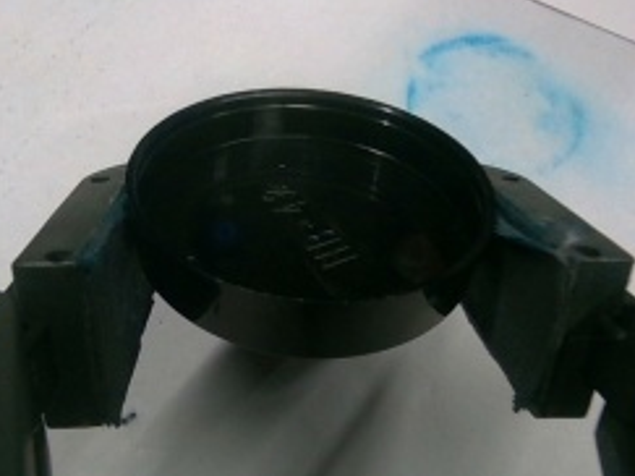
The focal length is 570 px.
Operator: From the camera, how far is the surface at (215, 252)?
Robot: 0.097 meters
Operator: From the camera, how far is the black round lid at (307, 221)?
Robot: 0.102 meters
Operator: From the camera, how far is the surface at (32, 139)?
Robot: 0.145 meters
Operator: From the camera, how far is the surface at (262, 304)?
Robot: 0.075 meters
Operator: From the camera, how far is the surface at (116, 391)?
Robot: 0.078 meters
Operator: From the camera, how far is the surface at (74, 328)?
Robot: 0.071 meters
